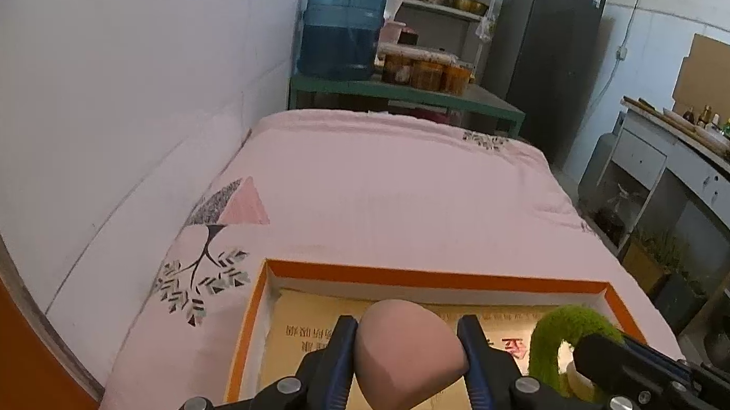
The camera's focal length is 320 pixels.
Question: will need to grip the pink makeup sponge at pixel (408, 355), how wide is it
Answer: approximately 35 millimetres

